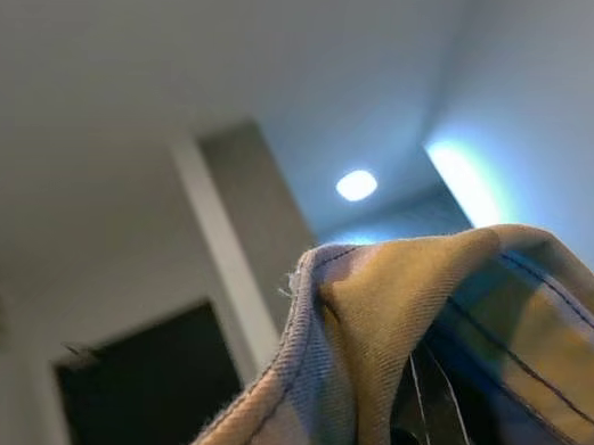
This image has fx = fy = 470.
camera range to point (344,269) (millimetres) = 92
depth reading for point (348,406) (millimetres) = 72
sensor-to-point (418,379) distance (millimetres) = 78
range to point (436,373) (millimetres) = 78
range to point (514,421) (millimetres) = 88
real distance point (348,406) to point (505,339) (millimetres) = 38
point (418,326) depth estimate (millimetres) = 75
